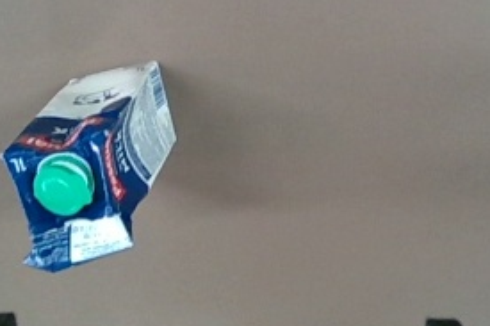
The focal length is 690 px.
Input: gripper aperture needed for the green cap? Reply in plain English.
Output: About 3.3 centimeters.
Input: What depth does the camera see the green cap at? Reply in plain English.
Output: 38.4 centimeters or so.
